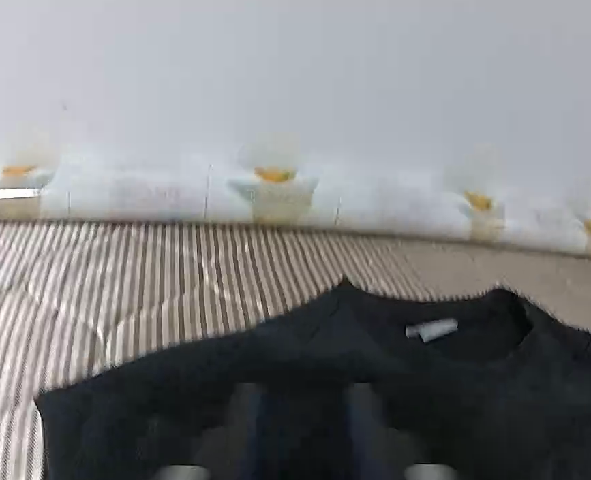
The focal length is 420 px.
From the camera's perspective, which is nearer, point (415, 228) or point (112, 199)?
point (112, 199)

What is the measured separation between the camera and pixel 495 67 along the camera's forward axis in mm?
418

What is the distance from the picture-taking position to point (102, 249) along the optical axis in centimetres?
33.8

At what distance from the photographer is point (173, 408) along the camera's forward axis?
0.634ft

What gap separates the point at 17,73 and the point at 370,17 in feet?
1.105

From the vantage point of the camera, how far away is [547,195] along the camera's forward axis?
54.3 centimetres

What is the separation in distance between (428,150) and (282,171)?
0.172 m

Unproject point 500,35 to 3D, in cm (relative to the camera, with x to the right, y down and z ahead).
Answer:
(22.6, -23.8, 39.7)

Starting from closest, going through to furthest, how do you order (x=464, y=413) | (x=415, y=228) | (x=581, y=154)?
(x=464, y=413)
(x=415, y=228)
(x=581, y=154)

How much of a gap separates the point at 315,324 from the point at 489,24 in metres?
0.374

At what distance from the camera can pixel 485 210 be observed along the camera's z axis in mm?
468

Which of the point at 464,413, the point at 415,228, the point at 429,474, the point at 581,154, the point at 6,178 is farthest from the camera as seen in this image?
the point at 581,154

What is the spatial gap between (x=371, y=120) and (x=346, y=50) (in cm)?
8.2

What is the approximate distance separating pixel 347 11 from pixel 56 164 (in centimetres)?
31.1

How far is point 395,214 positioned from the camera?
1.422ft

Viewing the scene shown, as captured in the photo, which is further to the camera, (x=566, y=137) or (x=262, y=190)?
(x=566, y=137)

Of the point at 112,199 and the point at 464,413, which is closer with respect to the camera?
the point at 464,413

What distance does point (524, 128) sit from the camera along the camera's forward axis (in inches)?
18.56

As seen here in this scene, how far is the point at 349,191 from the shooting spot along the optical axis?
41.8 centimetres

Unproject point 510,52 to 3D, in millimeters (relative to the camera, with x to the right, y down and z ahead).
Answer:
(243, -225, 409)

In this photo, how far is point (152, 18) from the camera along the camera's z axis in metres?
0.323

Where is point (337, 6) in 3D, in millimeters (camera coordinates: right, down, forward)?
(37, -221, 353)

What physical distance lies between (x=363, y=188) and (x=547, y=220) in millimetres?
286
